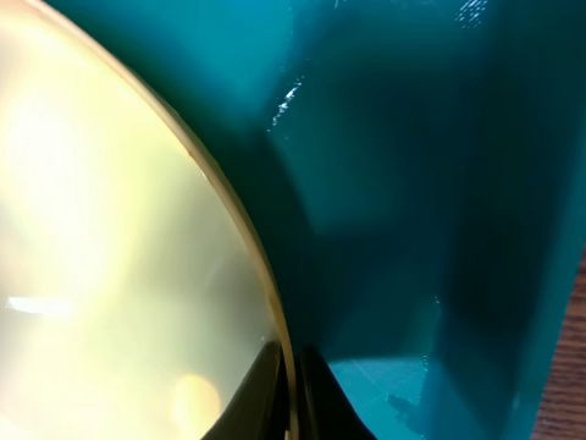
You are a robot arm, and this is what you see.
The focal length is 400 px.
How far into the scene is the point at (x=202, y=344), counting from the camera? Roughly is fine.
104 millimeters.
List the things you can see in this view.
Pale round dish, glossy teal tray-like surface, dark gripper tips, brown wood-like surface
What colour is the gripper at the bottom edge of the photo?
Black
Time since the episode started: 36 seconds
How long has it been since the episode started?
It has been 36 seconds since the episode started.
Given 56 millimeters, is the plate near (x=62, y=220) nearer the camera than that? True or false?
False.
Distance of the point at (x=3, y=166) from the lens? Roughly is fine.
103 millimeters.
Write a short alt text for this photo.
A close-up of a pale, shiny round dish with a tan rim over a glossy teal surface, with dark gripper tips at the bottom.
